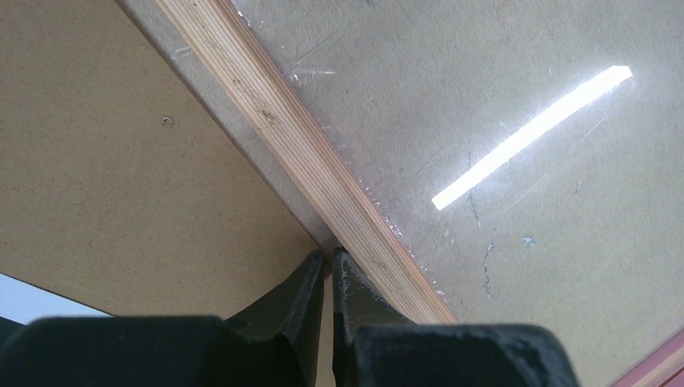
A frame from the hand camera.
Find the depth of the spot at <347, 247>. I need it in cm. About 15.1 cm
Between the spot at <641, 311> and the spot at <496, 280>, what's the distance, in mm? About 99 mm
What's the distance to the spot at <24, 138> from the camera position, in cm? About 12.1 cm
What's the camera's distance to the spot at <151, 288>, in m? About 0.140 m
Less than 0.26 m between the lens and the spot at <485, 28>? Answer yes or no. Yes
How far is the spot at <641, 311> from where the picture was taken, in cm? About 19.6 cm
